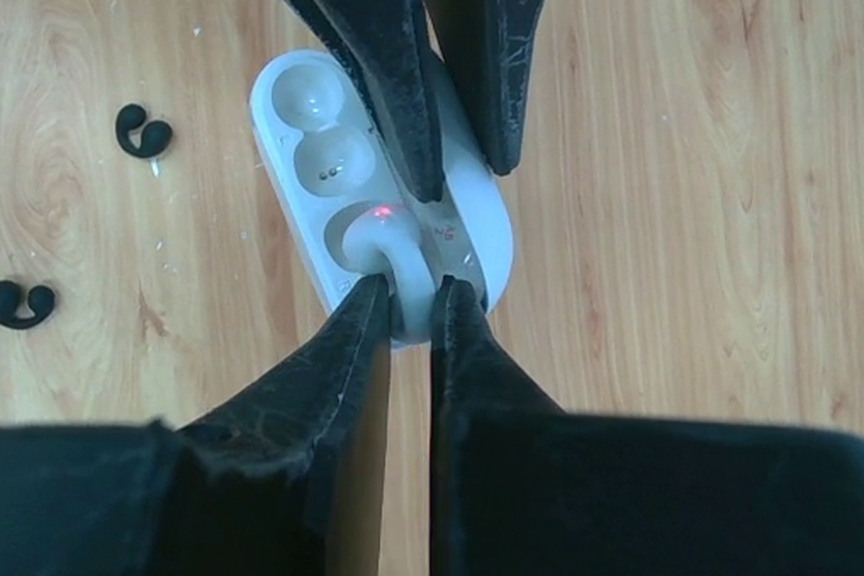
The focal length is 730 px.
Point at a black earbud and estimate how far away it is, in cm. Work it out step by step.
Pixel: (131, 116)
Endpoints: (118, 119), (164, 149)
Apparent span = sqrt((164 - 118)**2 + (149 - 119)**2) = 55 px
True span ~ 2.6 cm
Distance from the camera = focal length * true span / apparent span = 730 * 2.6 / 55 = 34.5 cm
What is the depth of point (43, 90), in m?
0.342
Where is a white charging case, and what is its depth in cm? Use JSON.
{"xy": [321, 146], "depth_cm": 15.2}
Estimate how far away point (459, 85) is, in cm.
13.6
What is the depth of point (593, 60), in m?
0.424
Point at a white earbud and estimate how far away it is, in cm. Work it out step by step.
Pixel: (382, 235)
Endpoints: (372, 210), (409, 342)
Apparent span = sqrt((409 - 372)**2 + (342 - 210)**2) = 137 px
True span ~ 2.7 cm
Distance from the camera = focal length * true span / apparent span = 730 * 2.7 / 137 = 14.4 cm
